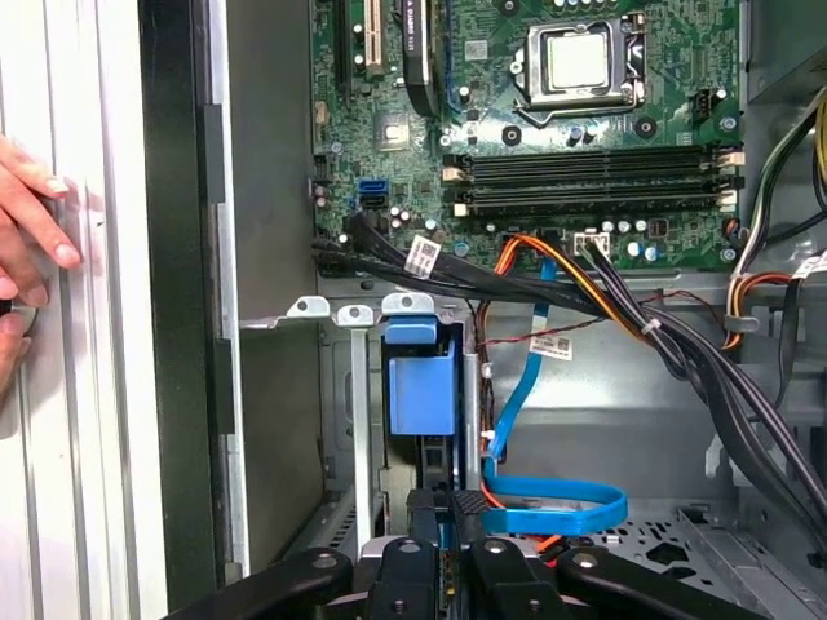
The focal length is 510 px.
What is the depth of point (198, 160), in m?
0.162
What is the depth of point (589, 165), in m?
0.288
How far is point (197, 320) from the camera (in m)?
0.163
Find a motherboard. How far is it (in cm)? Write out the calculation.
Pixel: (575, 123)
Edge pixels: (314, 134), (739, 134)
Size in the image = 739 - 314 = 425 px
Actual size: about 24.5 cm
Depth = focal length * actual size / size in the image = 510 * 24.5 / 425 = 29.4 cm
